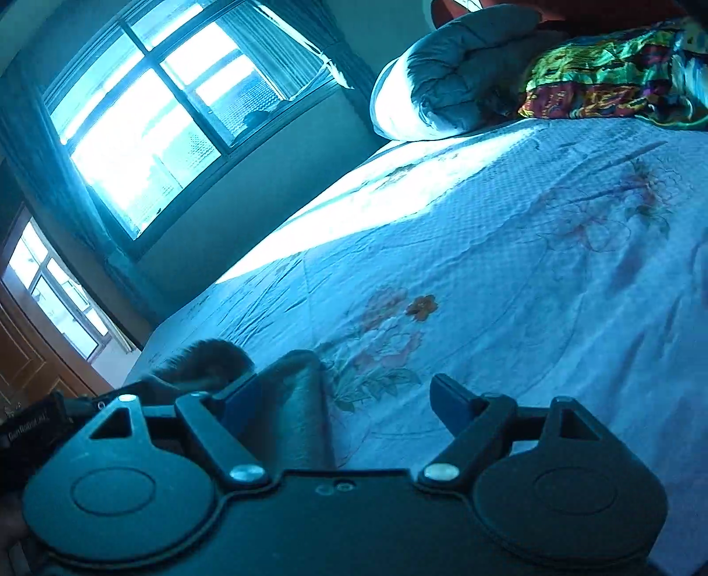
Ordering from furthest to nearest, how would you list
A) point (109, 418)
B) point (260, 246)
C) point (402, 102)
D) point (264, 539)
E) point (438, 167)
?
point (260, 246) > point (402, 102) > point (438, 167) > point (109, 418) > point (264, 539)

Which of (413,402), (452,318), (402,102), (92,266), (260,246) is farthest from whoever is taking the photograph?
(92,266)

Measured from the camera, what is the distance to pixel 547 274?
0.684 ft

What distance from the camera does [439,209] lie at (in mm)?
417

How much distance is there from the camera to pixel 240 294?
0.76m

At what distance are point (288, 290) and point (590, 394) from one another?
48.5 centimetres

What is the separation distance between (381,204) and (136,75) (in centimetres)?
187.5

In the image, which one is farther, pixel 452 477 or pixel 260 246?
pixel 260 246

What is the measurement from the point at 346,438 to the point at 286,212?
1612mm

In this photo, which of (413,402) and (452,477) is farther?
(413,402)

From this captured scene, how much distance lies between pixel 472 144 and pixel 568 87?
0.23 meters

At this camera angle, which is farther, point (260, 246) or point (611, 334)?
point (260, 246)

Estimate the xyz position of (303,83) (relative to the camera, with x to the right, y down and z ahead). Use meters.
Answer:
(-0.285, -1.425, 1.799)

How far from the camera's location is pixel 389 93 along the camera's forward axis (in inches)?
29.85

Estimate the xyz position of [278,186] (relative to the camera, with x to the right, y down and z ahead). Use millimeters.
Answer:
(-363, -613, 1649)

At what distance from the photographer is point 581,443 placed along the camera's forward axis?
0.184ft

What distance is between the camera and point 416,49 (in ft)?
1.90

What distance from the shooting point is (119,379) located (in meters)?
3.20

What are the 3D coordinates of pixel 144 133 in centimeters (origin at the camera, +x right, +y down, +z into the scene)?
(-123.9, -103.8, 154.5)

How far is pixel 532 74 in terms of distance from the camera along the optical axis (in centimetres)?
45.7

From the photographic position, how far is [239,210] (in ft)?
5.43

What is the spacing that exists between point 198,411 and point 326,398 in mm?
194

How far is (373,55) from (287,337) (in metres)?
1.68
